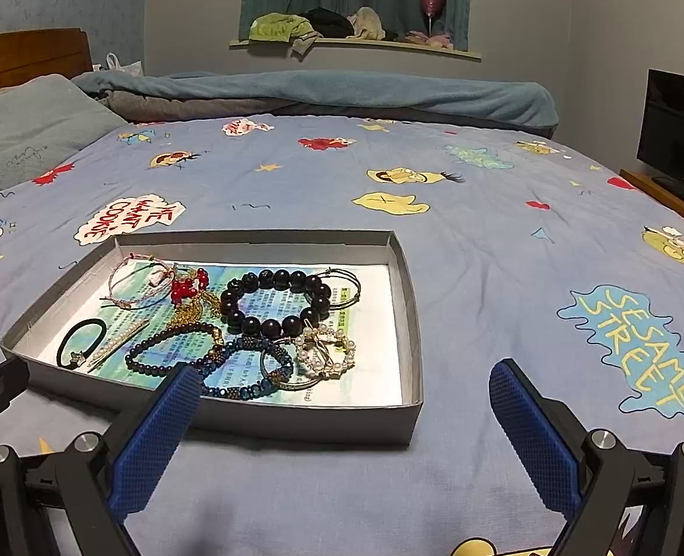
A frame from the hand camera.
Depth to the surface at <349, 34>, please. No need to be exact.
198cm.
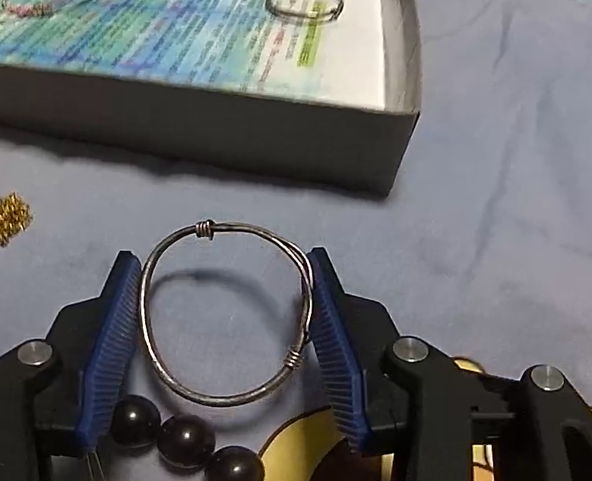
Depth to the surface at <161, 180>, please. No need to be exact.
16cm.
